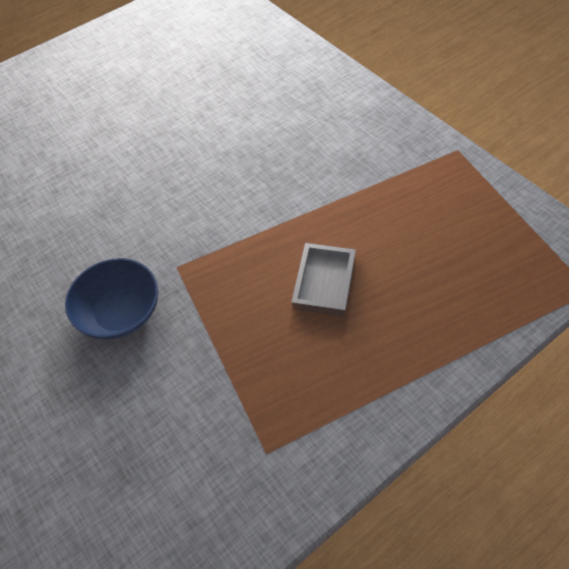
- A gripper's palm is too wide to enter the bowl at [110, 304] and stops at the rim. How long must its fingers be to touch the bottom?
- roughly 1.1 inches
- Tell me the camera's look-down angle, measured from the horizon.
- roughly 56 degrees
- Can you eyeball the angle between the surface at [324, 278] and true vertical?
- roughly 90 degrees
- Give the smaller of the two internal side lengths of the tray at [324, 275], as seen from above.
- roughly 1.9 inches
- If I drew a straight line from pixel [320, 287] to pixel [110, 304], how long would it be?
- roughly 9.3 inches
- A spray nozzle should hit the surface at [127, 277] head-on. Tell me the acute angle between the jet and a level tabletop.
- roughly 49 degrees
